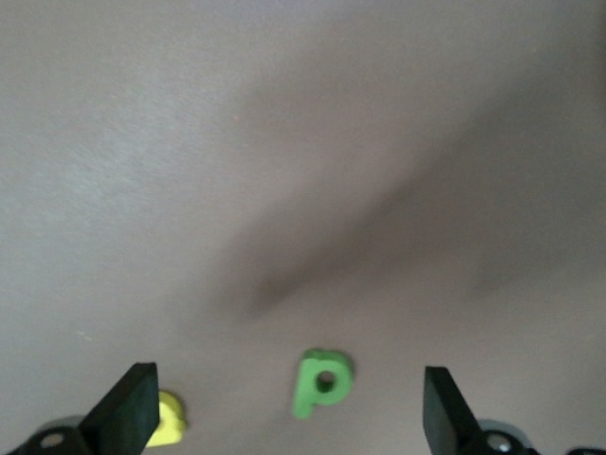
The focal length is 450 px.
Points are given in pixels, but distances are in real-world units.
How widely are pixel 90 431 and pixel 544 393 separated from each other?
0.673 ft

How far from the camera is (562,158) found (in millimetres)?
190

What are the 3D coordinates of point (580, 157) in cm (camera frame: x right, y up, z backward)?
(12.2, 3.1, -19.0)

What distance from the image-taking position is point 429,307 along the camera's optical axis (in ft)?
0.684

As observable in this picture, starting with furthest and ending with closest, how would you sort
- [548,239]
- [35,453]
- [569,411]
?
[569,411] > [548,239] > [35,453]

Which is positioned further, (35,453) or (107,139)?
(107,139)

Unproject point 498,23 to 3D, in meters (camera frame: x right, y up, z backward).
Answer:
(0.079, 0.083, -0.176)

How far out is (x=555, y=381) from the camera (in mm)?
220

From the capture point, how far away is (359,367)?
216 millimetres

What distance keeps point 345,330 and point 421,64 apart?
0.399 feet

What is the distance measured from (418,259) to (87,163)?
0.148m

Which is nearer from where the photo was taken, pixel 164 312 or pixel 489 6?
pixel 489 6

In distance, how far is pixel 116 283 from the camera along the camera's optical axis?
0.671 feet

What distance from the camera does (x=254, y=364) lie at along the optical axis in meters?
0.215

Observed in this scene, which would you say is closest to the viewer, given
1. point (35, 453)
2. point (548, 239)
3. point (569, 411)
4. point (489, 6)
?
point (35, 453)

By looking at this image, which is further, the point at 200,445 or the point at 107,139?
the point at 200,445

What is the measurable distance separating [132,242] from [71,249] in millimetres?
27

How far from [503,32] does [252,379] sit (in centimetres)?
18.9

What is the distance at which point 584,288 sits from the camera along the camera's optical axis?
207 millimetres

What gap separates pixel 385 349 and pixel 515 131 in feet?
0.375

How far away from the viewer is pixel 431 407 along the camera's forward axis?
13.7 cm

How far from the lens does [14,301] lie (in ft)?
0.678

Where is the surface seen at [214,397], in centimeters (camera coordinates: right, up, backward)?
(-4.2, -8.1, -22.0)
